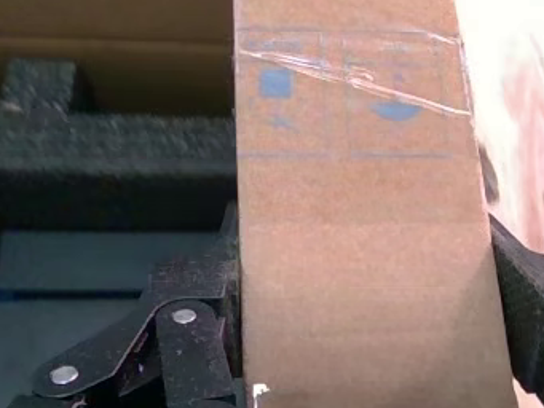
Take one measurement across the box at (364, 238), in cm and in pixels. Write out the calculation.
Physical size ≈ 5.1 cm
Edges: (241, 254), (488, 222)
Size in the image = √((488 − 241)² + (254 − 222)²) = 249 px
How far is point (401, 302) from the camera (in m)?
0.137
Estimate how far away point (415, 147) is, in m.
0.148
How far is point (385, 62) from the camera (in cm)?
15.4
